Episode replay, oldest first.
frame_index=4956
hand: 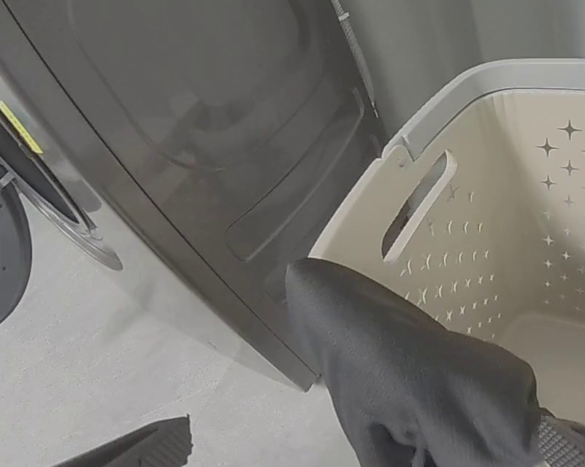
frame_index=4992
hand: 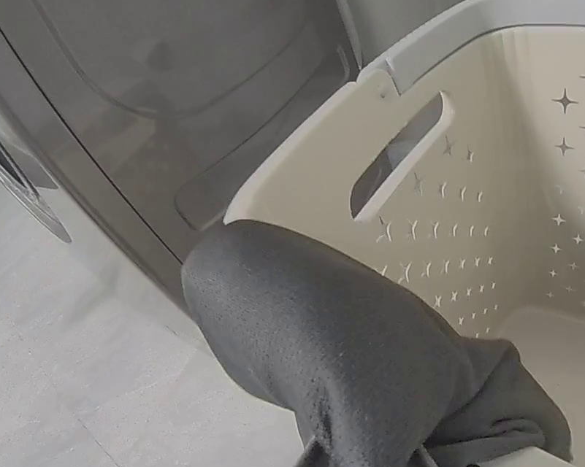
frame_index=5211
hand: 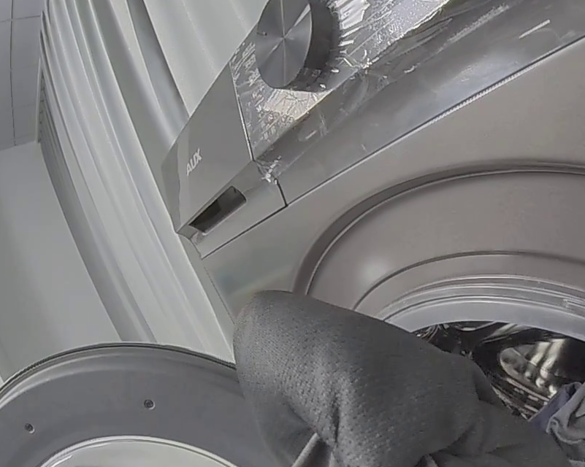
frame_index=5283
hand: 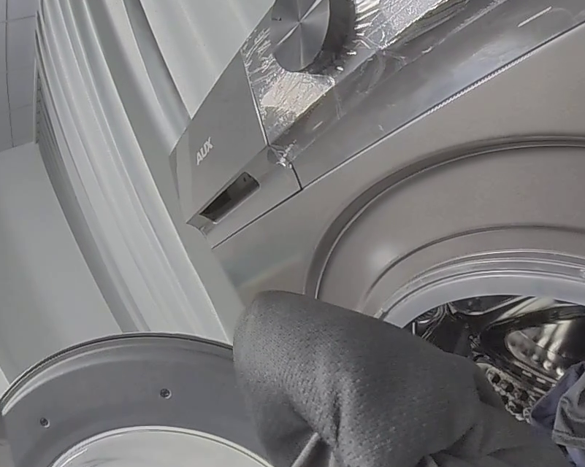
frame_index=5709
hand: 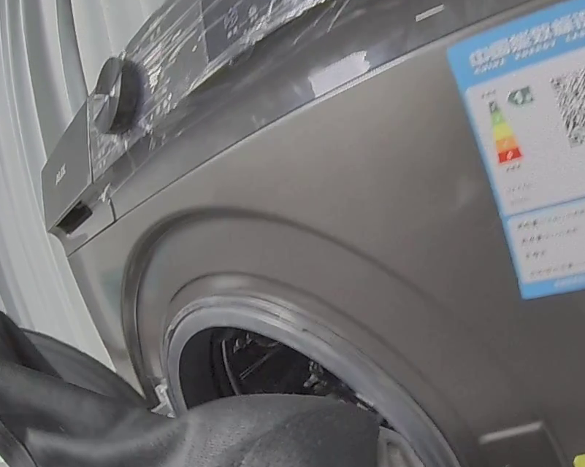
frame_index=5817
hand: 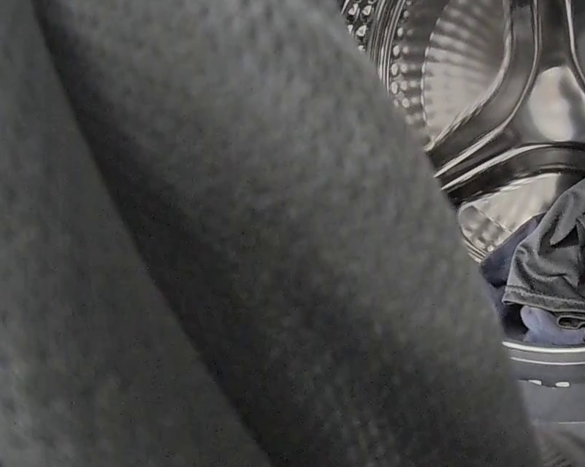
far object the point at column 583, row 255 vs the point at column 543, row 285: point at column 543, row 285
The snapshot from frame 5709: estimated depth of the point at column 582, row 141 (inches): 4.4
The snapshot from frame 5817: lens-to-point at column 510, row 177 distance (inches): 16.1
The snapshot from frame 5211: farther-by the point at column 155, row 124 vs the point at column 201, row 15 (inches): 12.0
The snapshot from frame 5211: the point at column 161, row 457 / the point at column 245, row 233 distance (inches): 9.1
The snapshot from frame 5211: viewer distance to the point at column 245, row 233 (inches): 13.6
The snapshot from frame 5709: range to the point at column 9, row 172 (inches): 62.6
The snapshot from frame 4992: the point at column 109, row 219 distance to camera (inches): 11.3
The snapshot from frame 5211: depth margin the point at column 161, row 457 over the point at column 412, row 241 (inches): 4.2
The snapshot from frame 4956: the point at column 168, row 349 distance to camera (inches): 30.2
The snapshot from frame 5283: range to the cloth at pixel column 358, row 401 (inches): 2.9
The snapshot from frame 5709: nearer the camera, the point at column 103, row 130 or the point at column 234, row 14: point at column 234, row 14
